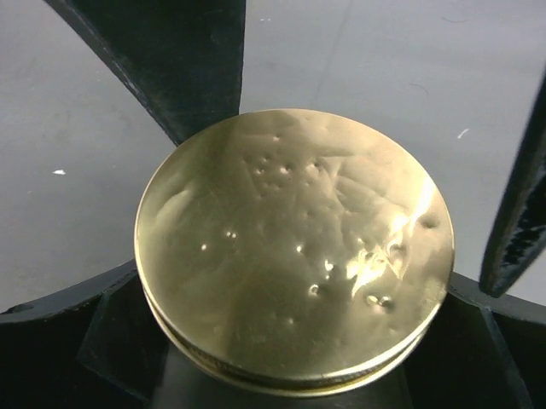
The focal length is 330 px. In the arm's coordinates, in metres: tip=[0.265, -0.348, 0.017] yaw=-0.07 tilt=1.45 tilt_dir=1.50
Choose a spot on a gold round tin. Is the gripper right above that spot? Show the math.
Gold round tin: pixel (294, 233)
Where the gripper would land: (279, 247)
Offset right in the image ≈ 0.006 m
Offset up in the image ≈ -0.027 m, ignoring height (the point only appears above the landing spot because of the viewpoint)
Image right, in the arm's axes = (cos(yaw), sin(yaw)) = (cos(-0.07), sin(-0.07)) = (0.998, -0.070)
Image up, in the arm's axes = (-sin(yaw), cos(yaw)) = (0.070, 0.998)
Move = offset right · image right + offset up · image up = 0.006 · (0.998, -0.070) + (-0.027) · (0.070, 0.998) = (0.004, -0.027) m
New position = tip + move = (0.265, -0.348) + (0.004, -0.027) = (0.269, -0.375) m
Length of the move = √(0.004² + (-0.027)²) = 0.027 m
Lined up (within 0.02 m)? 0.027 ≥ 0.02, so no
